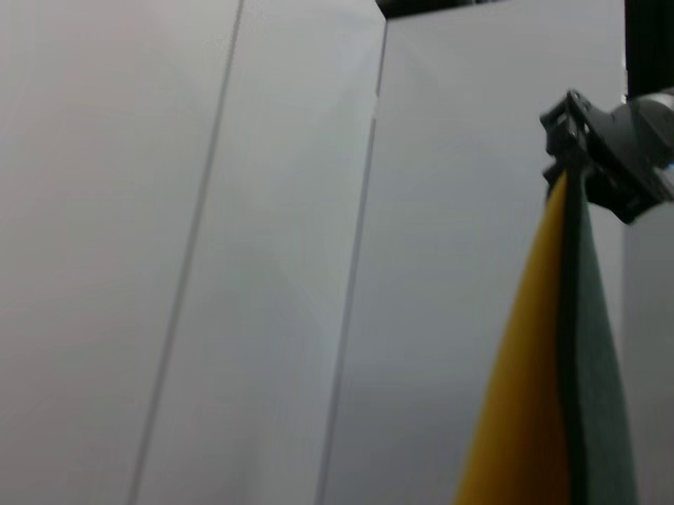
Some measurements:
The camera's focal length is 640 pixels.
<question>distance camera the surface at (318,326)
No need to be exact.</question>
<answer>About 0.91 metres.</answer>
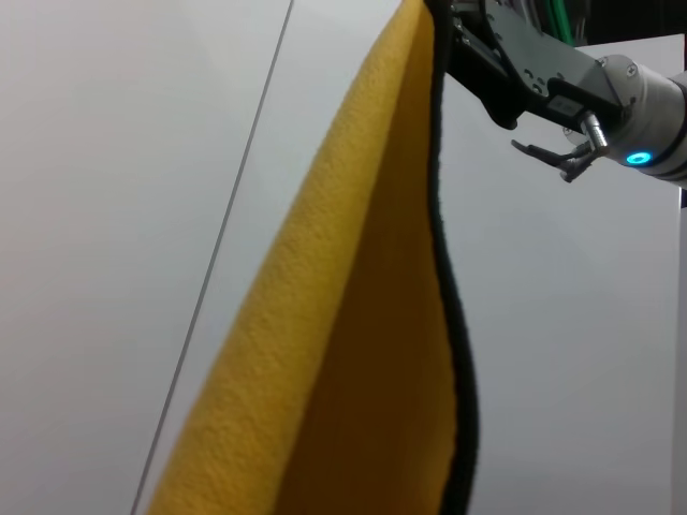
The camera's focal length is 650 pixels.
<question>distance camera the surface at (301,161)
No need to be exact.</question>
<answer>About 0.78 metres.</answer>
